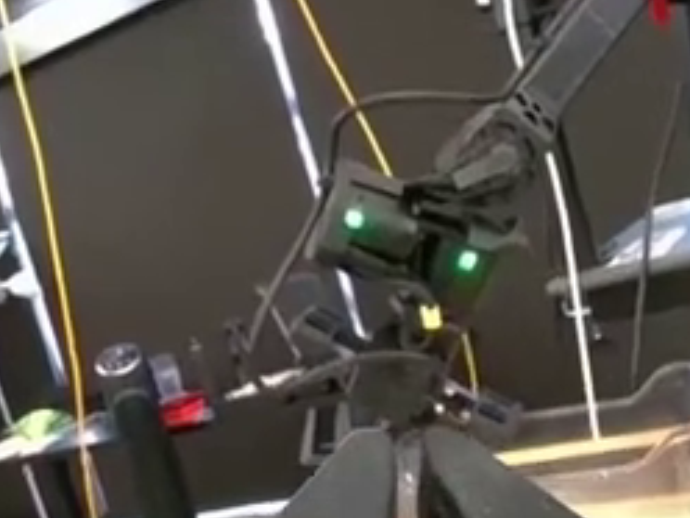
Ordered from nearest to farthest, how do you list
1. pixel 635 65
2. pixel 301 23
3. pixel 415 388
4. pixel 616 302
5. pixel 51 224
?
pixel 415 388 < pixel 616 302 < pixel 635 65 < pixel 301 23 < pixel 51 224

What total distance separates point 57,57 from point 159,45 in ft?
1.58

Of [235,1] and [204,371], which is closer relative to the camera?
[204,371]

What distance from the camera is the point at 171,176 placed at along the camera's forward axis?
3529 millimetres

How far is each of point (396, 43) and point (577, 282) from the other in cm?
209.9

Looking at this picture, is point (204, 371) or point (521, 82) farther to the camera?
point (204, 371)

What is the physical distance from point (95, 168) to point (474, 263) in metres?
3.24

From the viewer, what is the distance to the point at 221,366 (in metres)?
2.58

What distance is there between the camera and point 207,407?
2.41 m

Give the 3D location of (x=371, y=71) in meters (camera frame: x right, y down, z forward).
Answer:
(0.084, -0.636, 3.130)

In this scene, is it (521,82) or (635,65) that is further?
(635,65)

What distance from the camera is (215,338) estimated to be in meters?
2.59

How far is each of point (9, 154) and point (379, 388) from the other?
11.616ft

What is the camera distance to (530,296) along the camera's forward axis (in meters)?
2.87

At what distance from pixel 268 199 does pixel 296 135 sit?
0.27 m

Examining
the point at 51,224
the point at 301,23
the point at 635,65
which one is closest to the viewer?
the point at 635,65

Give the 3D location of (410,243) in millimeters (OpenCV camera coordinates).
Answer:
(44, -10, 624)

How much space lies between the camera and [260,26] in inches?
129.99

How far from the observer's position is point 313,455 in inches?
134.07

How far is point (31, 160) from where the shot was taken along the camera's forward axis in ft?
12.36

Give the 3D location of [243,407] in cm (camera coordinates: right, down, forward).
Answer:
(-27.4, 39.9, 237.6)

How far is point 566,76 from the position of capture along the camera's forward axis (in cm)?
65.4

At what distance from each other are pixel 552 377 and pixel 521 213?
2327 millimetres
